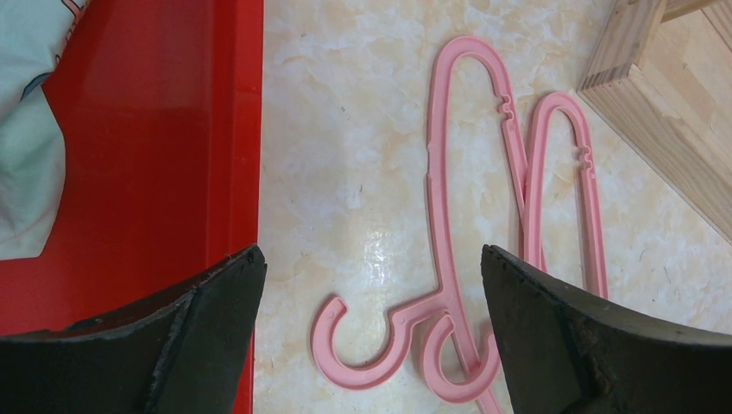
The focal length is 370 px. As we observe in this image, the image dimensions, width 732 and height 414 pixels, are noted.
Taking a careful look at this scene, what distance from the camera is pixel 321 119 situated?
27.2 cm

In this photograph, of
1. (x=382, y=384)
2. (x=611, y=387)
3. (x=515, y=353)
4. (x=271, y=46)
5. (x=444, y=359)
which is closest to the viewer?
(x=611, y=387)

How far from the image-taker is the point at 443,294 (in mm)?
311

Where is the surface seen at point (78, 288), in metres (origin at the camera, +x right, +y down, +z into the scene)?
(-0.166, 0.046, 0.209)

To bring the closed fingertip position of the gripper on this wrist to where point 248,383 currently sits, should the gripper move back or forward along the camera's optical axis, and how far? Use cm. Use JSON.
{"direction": "forward", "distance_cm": 2.8}

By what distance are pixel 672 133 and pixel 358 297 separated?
35.4cm

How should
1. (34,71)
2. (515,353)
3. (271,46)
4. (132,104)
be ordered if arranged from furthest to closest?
(271,46) → (132,104) → (34,71) → (515,353)

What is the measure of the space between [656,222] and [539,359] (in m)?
0.45

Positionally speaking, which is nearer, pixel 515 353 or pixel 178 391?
pixel 178 391

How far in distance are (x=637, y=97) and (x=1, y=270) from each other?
0.49 meters

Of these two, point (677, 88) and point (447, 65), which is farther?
point (677, 88)

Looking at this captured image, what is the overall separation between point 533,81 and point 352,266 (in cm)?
25.0

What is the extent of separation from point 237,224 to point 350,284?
0.12 meters

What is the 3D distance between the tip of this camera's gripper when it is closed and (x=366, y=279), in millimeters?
140

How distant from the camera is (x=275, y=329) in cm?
25.7

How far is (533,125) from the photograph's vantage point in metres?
0.36

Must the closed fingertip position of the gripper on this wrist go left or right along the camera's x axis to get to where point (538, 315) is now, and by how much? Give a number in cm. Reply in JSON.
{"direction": "right", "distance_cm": 4.4}

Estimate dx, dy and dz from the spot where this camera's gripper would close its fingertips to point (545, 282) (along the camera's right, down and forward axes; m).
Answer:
(0.048, 0.002, -0.046)

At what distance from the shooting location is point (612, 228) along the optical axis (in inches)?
15.83

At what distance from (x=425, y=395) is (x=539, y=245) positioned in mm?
173

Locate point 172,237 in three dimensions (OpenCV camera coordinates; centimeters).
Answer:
(-12.3, 1.9, 22.8)

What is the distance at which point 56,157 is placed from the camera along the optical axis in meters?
0.20

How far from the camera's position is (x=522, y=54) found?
1.151 feet

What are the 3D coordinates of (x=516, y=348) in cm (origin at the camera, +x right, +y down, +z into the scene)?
(4.4, 4.3, 11.3)

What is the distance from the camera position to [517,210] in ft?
1.14

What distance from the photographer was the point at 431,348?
0.30 meters

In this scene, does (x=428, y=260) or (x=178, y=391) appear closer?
(x=178, y=391)
